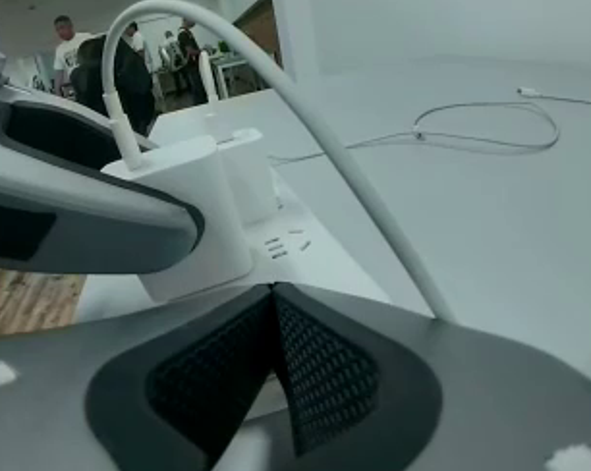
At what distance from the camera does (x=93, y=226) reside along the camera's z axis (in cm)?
7.6

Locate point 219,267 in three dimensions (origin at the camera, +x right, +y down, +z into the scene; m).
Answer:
(-0.034, 0.015, 0.130)

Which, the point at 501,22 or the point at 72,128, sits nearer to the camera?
the point at 72,128

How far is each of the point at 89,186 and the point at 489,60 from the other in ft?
3.057

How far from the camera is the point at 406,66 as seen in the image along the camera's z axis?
0.704 m

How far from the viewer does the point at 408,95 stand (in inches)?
18.34

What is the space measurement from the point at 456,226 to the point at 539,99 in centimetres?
35.8

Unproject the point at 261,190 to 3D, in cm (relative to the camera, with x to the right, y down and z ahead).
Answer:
(-2.0, -2.6, 16.7)

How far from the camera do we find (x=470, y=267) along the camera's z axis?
165mm

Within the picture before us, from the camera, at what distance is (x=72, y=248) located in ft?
0.251

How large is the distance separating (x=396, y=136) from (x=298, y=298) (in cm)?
29.2

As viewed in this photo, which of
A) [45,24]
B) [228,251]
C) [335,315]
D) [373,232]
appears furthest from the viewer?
[45,24]

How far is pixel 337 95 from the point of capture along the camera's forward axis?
54.5 centimetres

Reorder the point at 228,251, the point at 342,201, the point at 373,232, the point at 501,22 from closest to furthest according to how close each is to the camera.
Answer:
the point at 228,251, the point at 373,232, the point at 342,201, the point at 501,22

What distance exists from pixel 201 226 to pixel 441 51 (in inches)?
52.42

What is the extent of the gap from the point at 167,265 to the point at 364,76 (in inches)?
29.55

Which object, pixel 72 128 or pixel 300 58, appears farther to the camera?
pixel 300 58

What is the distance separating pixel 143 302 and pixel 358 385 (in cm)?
12.2

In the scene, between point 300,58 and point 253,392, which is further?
point 300,58

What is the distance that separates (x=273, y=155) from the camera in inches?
13.51

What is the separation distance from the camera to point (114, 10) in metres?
3.388

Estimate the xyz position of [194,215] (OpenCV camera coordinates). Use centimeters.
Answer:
(-3.7, -0.6, 10.3)

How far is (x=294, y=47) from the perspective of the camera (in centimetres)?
216.0
